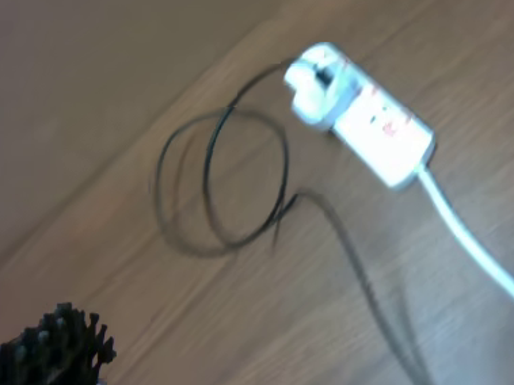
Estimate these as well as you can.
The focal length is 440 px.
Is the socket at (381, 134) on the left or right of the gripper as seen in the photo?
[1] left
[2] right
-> [2]
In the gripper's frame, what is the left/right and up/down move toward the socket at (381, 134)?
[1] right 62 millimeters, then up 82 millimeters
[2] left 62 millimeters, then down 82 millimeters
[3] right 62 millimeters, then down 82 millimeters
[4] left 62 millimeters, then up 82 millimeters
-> [3]
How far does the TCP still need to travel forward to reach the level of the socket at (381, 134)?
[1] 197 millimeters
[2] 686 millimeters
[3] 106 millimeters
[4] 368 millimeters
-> [4]
